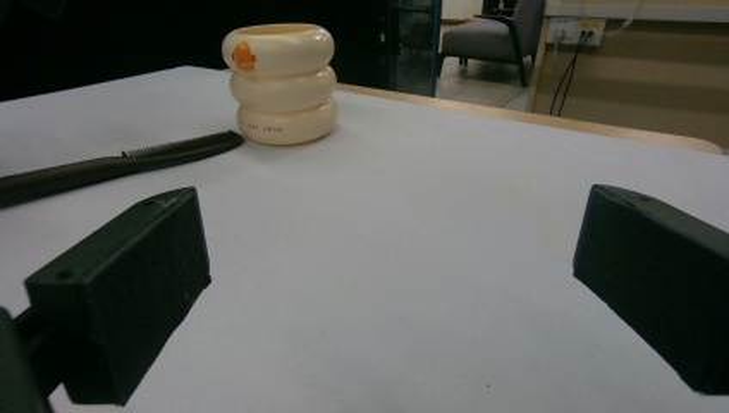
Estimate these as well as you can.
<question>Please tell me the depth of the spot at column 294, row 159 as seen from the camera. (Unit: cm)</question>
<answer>33.8</answer>
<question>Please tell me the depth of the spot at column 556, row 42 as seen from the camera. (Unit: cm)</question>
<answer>133.8</answer>
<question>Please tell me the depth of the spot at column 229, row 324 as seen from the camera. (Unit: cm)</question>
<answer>17.9</answer>
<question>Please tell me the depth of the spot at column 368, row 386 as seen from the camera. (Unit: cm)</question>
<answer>14.9</answer>
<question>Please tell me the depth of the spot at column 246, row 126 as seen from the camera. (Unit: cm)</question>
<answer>35.9</answer>
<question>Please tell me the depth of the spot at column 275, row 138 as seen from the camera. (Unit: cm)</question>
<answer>35.1</answer>
